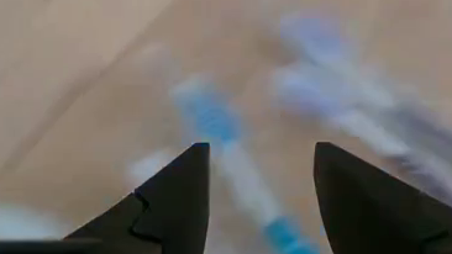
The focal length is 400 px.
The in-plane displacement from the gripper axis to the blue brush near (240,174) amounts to 0.1in left and 1.5in down.
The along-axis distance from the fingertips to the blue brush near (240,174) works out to 2.0in.
